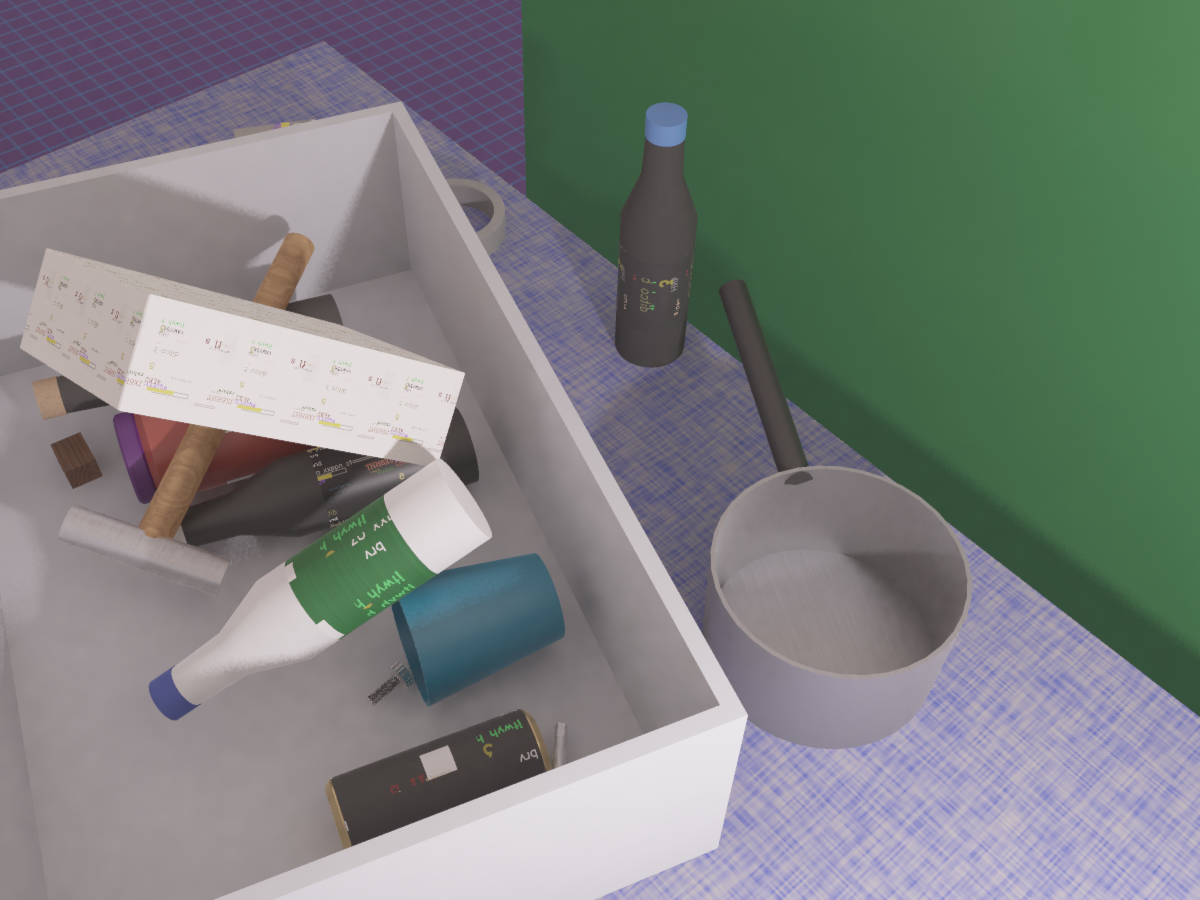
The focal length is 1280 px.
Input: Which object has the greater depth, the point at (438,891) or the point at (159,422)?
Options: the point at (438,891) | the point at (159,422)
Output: the point at (159,422)
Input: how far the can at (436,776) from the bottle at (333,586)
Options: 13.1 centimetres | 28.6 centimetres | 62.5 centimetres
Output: 13.1 centimetres
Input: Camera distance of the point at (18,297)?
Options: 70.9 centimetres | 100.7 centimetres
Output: 100.7 centimetres
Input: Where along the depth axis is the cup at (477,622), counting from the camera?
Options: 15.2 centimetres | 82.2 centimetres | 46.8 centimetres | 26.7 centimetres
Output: 82.2 centimetres
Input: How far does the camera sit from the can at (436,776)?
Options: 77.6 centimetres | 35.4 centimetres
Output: 77.6 centimetres
